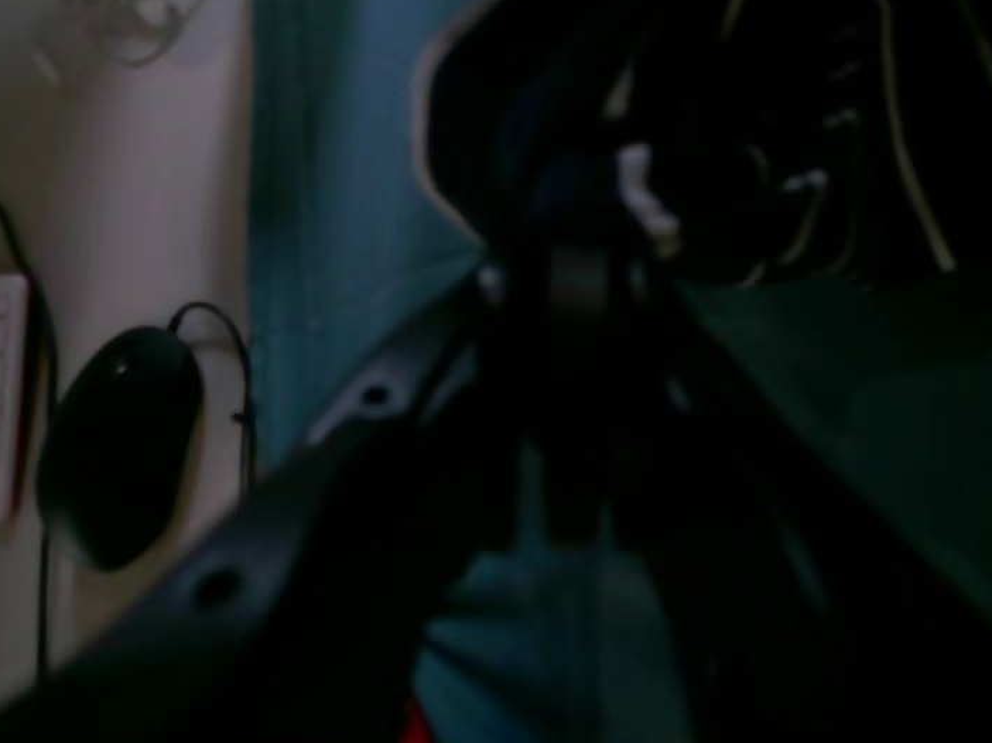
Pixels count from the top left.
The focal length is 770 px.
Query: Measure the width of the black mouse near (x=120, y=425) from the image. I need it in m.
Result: It's about 0.061 meters across.
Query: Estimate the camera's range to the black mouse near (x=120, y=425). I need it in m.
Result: I'd say 0.325 meters.
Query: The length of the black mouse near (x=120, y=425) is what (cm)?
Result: Best guess, 10.4 centimeters.
